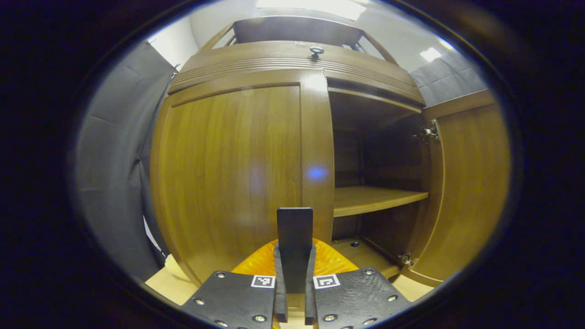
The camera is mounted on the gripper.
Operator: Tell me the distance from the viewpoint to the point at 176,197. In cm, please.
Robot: Around 14.7 cm.
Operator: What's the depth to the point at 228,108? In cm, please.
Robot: Around 15.3 cm.
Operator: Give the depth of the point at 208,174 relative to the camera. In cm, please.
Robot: Around 14.9 cm.
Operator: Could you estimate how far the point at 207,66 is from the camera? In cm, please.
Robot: Around 17.8 cm.
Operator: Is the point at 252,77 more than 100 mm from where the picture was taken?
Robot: Yes.
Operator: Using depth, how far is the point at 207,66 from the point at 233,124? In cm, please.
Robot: Around 18.4 cm.
